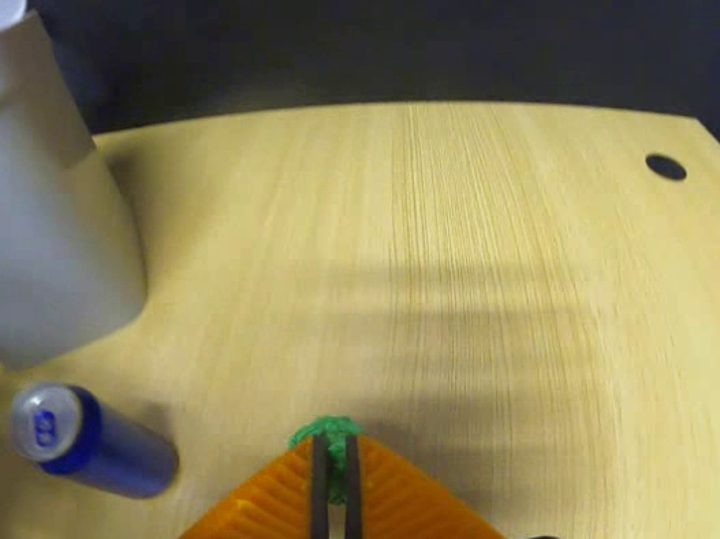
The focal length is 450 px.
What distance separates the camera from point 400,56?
505 millimetres

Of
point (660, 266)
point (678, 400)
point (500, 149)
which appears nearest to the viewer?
point (678, 400)

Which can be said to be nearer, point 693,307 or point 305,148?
point 693,307

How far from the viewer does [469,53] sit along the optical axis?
49.3 cm

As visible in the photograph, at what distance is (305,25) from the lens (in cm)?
46.2

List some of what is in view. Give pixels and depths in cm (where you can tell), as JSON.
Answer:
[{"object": "can", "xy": [92, 440]}, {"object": "green scrap", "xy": [328, 431]}, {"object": "bench", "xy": [481, 303], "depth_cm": 39.2}]

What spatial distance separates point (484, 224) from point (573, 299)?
5.09 inches

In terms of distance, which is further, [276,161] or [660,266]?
[276,161]

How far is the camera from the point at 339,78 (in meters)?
0.542

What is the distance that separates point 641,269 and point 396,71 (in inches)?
15.88

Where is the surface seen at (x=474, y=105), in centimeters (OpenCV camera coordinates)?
(17.1, -26.6, 58.7)

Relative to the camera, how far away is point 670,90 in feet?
1.573

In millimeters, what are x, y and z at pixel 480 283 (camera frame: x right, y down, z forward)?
(114, 15, 407)

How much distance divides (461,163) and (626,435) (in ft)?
1.252

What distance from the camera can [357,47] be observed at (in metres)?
0.492

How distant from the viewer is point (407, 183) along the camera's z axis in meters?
0.498

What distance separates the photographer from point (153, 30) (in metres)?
0.456

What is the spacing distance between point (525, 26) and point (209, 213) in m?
0.473
